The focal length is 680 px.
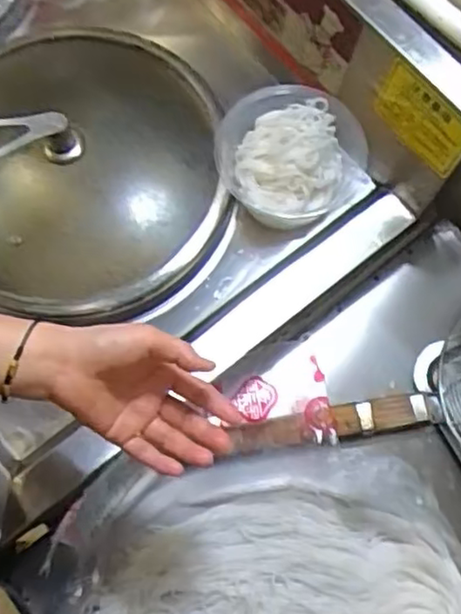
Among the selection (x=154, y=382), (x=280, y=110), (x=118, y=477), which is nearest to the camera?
(x=154, y=382)

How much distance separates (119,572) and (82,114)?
18.50 inches

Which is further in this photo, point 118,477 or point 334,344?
point 334,344

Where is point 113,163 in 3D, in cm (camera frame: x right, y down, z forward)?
(-12.0, -14.7, 70.8)

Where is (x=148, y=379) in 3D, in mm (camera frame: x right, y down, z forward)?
(-61, 54, 507)

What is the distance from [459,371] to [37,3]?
602 mm

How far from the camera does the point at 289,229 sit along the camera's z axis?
71.2cm

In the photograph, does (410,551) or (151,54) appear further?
(151,54)

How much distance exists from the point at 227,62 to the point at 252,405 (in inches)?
16.20

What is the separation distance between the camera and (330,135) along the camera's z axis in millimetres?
669

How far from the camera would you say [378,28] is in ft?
1.955

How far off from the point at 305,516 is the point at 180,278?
26.9cm

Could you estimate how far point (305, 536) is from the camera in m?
0.675

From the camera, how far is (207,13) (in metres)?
0.789

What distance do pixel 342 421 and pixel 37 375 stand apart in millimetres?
345

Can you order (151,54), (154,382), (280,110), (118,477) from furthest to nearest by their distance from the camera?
1. (151,54)
2. (280,110)
3. (118,477)
4. (154,382)

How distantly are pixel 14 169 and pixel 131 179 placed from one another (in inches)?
4.48

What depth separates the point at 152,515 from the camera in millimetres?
677

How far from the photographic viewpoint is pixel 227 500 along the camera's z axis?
686mm

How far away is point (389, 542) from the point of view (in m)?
0.674

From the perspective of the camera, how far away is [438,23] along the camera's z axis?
0.626 meters

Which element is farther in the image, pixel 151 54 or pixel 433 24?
pixel 151 54

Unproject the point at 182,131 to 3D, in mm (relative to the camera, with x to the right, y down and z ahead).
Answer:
(-49, -179, 710)
